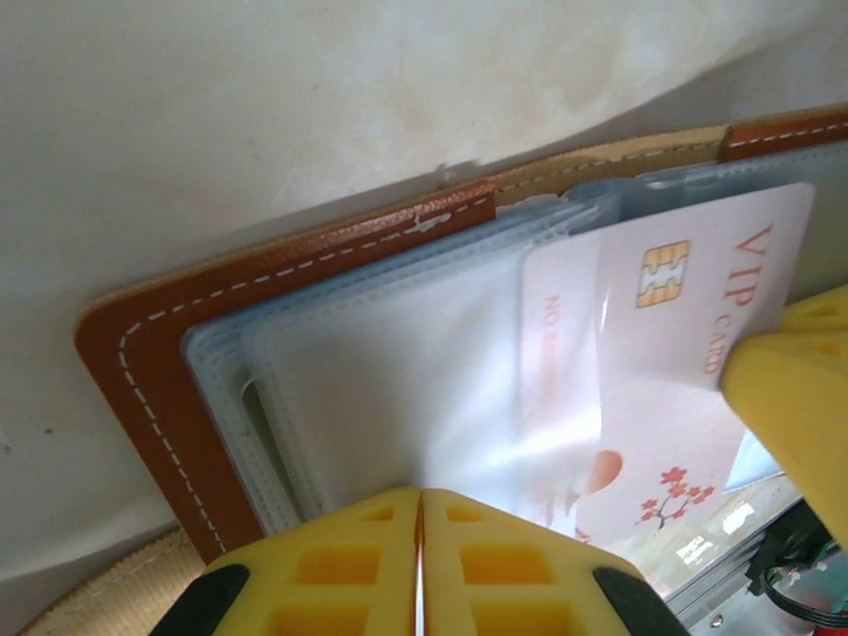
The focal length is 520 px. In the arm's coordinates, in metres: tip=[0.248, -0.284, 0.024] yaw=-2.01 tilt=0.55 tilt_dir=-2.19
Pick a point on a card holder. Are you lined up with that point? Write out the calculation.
Card holder: pixel (146, 398)
Spot straight below the gripper: (392, 474)
Error right in the image ~ -0.036 m
Error up in the image ~ 0.036 m
Image right, in the arm's axes = (cos(yaw), sin(yaw)) = (cos(-2.01), sin(-2.01)) = (-0.425, -0.905)
Image up, in the arm's axes = (-sin(yaw), cos(yaw)) = (0.905, -0.425)
Move = error right * image right + error up * image up = -0.036 * (-0.425, -0.905) + 0.036 * (0.905, -0.425) = (0.048, 0.017) m
Goal = tip + move = (0.248, -0.284) + (0.048, 0.017) = (0.296, -0.267) m
Distance to move = sqrt(0.048**2 + 0.017**2) = 0.051 m
Lined up (within 0.02 m)? 0.051 >= 0.02, so no
